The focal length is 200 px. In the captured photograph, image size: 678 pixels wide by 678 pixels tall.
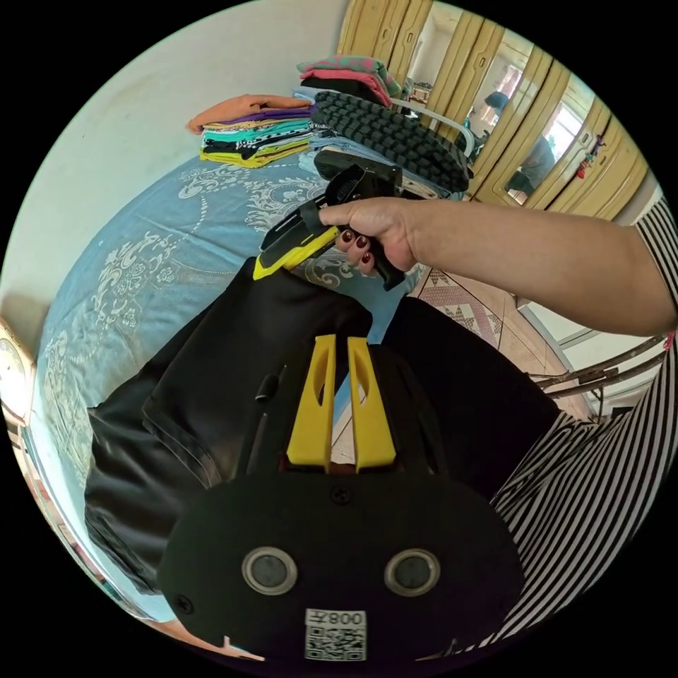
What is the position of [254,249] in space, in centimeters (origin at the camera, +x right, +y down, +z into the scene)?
(-17.0, -18.6, 33.7)

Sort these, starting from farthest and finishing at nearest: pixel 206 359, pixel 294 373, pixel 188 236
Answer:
pixel 188 236 > pixel 206 359 > pixel 294 373

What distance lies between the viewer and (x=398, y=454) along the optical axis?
0.206 feet

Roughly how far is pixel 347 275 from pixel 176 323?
31.9 cm

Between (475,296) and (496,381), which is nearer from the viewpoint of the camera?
(496,381)

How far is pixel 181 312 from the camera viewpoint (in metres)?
0.282

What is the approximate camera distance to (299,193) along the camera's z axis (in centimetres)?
40.4

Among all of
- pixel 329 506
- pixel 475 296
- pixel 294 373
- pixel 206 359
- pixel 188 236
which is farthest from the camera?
pixel 475 296

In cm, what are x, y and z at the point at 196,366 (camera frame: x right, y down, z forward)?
(-20.6, 2.9, 23.5)

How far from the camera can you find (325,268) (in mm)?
341

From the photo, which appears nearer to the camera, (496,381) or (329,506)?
(329,506)

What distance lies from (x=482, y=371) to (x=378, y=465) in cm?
29.6

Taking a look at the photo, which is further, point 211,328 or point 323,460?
point 211,328

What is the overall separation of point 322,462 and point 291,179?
62.8 centimetres

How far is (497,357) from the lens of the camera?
0.903 feet

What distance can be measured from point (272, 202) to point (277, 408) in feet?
1.642

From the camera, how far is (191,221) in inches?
13.58

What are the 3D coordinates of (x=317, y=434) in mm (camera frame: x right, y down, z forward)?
(-9, 33, 69)

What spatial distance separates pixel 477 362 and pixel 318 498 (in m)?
0.326

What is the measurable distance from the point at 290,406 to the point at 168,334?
34.3 cm

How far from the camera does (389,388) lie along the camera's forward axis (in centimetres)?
8.7

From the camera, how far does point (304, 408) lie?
78mm

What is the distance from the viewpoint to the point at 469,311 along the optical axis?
1104 millimetres
